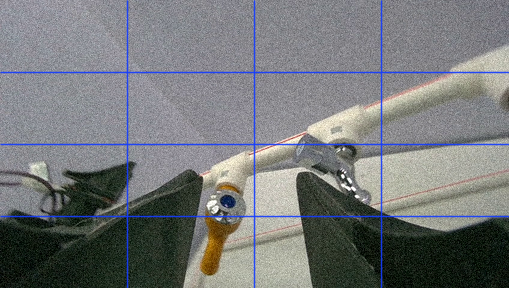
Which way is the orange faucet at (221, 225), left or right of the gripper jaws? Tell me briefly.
Relative to my fingers, the orange faucet at (221, 225) is on my left.
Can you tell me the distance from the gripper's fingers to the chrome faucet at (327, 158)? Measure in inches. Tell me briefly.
The distance separating the chrome faucet at (327, 158) from the fingertips is 4 inches.
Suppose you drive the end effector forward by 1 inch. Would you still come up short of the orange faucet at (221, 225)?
No
